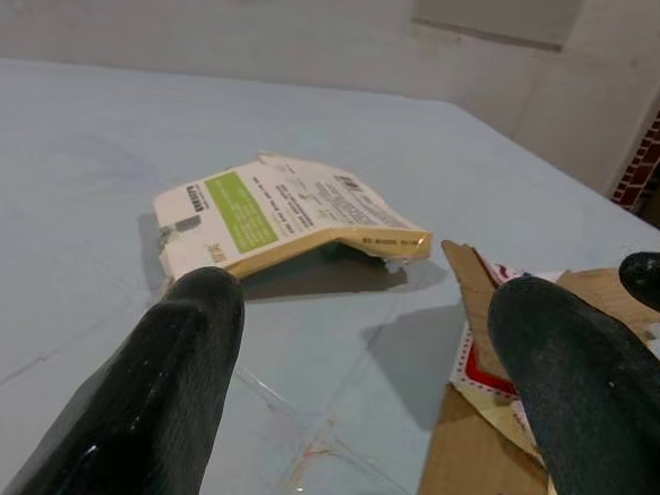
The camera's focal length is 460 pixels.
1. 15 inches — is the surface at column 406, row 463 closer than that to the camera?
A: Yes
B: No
A
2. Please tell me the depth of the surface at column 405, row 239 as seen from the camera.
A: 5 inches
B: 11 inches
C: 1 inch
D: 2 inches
B
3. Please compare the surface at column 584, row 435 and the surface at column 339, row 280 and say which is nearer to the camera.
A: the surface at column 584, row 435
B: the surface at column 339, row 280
A
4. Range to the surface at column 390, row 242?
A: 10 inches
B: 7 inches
A
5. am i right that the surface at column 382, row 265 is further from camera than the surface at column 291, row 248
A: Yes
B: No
A
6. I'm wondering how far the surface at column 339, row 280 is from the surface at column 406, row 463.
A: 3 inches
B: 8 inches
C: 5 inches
C
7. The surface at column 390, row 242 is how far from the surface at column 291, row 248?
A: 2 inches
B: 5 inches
A
